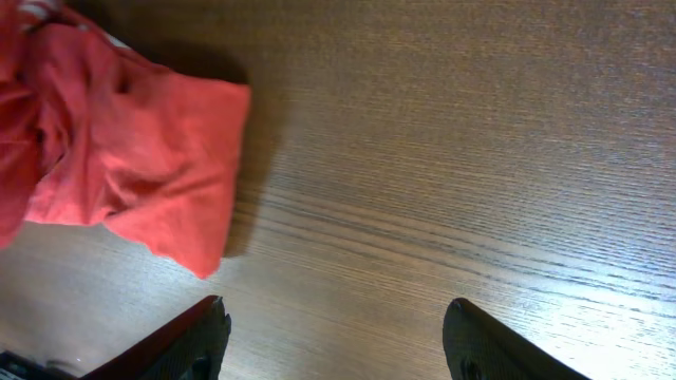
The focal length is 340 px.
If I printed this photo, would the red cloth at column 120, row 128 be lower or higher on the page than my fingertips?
higher
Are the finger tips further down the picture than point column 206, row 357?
no
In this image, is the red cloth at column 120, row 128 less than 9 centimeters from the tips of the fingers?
no
